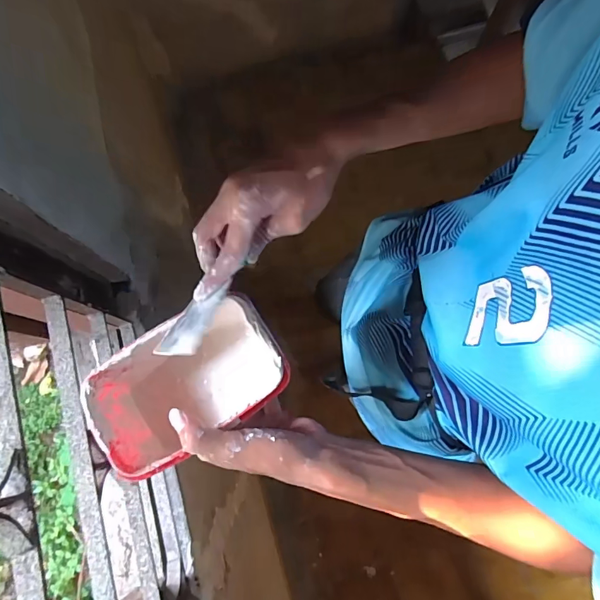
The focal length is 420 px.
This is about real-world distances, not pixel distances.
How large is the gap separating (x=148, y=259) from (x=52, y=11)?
0.428 metres

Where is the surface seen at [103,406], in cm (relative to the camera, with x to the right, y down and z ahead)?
(-16.7, 9.1, 36.0)

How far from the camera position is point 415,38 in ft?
5.808

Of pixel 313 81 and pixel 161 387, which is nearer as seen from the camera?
pixel 161 387

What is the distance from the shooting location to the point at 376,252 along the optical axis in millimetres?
598

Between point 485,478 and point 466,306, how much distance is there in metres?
0.143

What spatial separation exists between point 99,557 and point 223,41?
174.3 centimetres

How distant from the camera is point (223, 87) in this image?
1.677 meters

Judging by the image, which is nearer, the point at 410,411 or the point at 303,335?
the point at 410,411

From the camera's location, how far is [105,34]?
4.233 ft

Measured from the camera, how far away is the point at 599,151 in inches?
8.86

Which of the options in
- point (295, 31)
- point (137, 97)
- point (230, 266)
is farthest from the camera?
point (295, 31)

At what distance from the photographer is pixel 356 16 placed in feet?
5.539

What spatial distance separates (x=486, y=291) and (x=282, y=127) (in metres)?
1.690

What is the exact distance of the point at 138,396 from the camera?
1.349ft

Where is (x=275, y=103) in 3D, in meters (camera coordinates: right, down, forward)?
(-0.105, -0.828, 1.774)

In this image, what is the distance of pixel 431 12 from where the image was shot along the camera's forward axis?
1723mm

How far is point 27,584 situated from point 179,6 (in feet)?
5.104

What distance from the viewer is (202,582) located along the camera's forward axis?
2.012ft

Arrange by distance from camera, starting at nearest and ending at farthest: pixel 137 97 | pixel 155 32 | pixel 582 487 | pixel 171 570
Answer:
pixel 582 487, pixel 171 570, pixel 155 32, pixel 137 97

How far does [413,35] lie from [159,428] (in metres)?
1.924

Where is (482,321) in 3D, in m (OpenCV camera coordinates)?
(0.149, 0.018, 0.344)

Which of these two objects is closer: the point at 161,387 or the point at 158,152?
the point at 161,387
